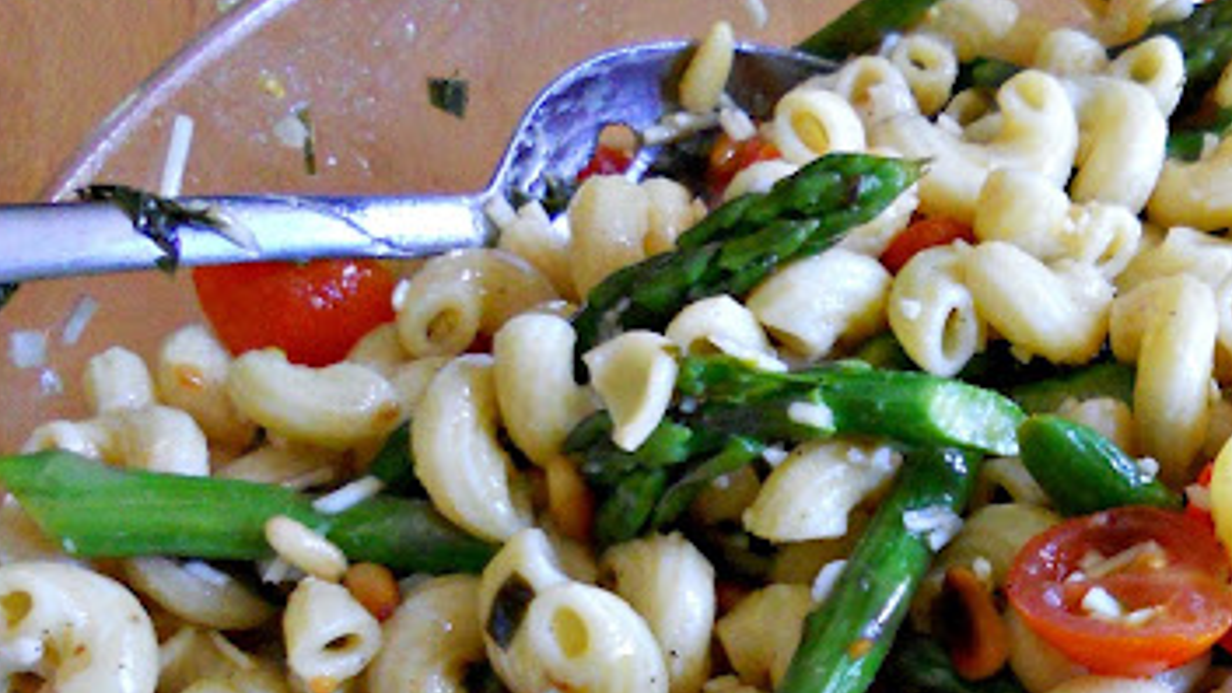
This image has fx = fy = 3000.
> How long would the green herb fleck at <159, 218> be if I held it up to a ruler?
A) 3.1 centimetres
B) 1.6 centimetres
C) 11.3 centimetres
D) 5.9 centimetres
B) 1.6 centimetres
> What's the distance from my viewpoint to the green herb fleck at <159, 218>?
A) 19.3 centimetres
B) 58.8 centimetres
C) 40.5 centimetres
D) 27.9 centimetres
D) 27.9 centimetres
